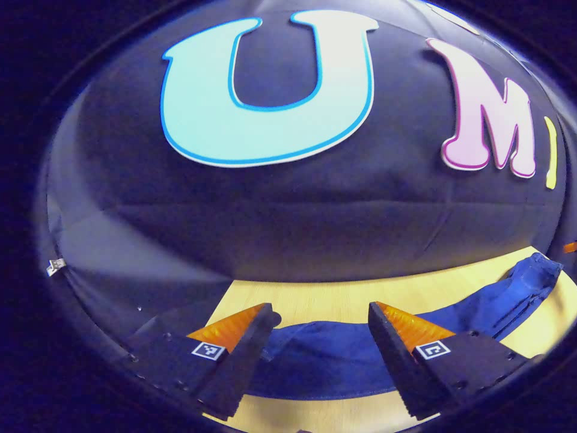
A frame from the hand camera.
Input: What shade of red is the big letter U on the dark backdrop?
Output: It isn't red; it's light turquoise.
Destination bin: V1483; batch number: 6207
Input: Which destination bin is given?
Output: The destination bin is V1483.
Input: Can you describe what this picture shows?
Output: A two-fingered gripper with orange pads reaches toward blue fabric, apparently jeans, on a light wooden table, in front of a dark cloth backdrop with colorful letters.
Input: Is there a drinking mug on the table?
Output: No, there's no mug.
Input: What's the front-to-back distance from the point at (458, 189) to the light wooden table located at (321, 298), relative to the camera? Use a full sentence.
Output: Subtracting the depth of the point at (458, 189) from that of the light wooden table located at (321, 298) gives 21.5 cm.
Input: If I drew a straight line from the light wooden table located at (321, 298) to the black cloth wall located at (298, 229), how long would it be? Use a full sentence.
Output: Measured point to point, the light wooden table located at (321, 298) and the black cloth wall located at (298, 229) are 25.0 cm apart.
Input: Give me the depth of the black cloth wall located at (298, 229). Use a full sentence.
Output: The camera sees the black cloth wall located at (298, 229) at a depth of 32.8 cm.
